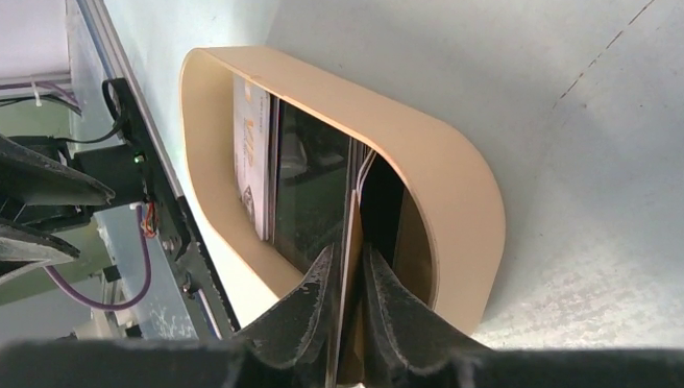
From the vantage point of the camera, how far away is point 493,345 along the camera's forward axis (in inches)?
6.77

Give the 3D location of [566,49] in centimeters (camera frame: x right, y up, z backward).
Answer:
(6.3, 4.1, -12.5)

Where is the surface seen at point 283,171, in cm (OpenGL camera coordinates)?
(-2.7, 1.0, -21.1)

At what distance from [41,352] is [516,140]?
139 mm

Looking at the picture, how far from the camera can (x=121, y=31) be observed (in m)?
0.461

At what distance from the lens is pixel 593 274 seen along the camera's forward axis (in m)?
0.133

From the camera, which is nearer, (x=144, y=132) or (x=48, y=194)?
(x=48, y=194)

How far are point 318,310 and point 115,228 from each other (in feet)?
2.561

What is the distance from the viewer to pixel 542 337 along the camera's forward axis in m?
0.153

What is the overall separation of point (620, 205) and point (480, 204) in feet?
0.126

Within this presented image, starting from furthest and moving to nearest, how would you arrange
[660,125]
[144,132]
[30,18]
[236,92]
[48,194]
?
[30,18], [144,132], [236,92], [48,194], [660,125]

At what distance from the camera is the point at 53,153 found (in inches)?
16.62

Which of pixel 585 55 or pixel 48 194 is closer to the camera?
pixel 585 55

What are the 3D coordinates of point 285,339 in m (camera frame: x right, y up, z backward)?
(-0.009, -0.024, -0.075)

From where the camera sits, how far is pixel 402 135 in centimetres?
14.1

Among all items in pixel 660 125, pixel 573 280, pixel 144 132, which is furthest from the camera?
pixel 144 132

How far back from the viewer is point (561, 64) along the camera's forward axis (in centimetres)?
12.7

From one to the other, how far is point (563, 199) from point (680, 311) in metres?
0.042

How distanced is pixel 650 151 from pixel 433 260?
0.207ft

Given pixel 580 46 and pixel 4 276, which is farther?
pixel 4 276

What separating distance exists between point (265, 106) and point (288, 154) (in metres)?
0.024

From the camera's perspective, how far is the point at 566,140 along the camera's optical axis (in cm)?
13.1

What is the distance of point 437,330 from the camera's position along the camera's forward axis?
0.262 feet
